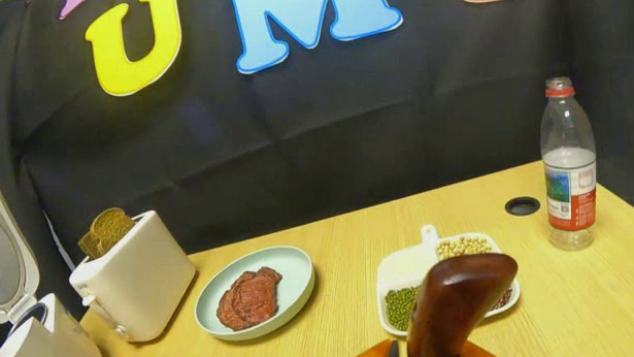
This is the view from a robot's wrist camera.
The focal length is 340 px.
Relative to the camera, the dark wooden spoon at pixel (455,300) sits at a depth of eight centimetres.
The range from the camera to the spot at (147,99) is seventy-five centimetres.
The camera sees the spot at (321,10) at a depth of sixty centimetres.
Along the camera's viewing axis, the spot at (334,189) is seventy-three centimetres out.
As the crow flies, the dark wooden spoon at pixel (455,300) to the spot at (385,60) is sixty-one centimetres.
